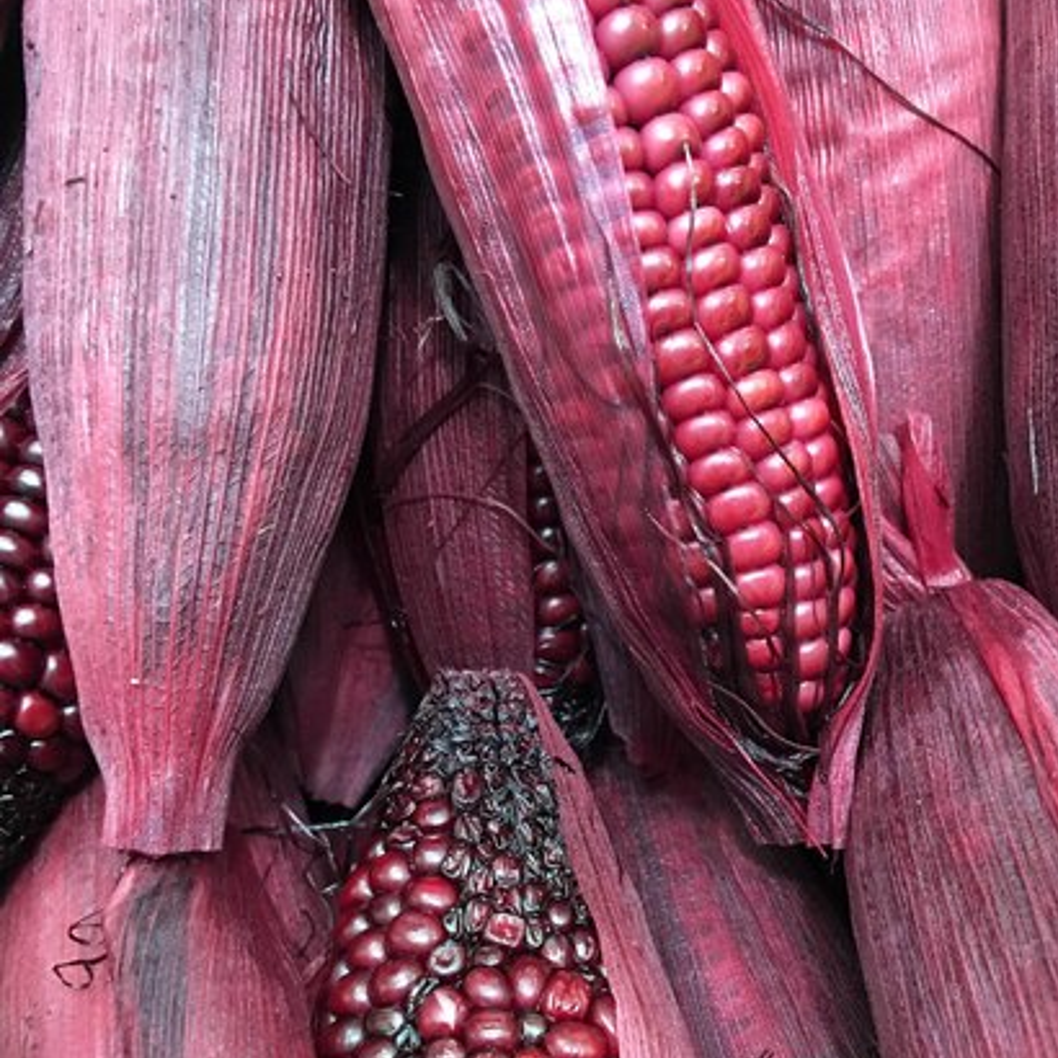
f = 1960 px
distance camera to the corn cob at (468,481) (millimeters):
333
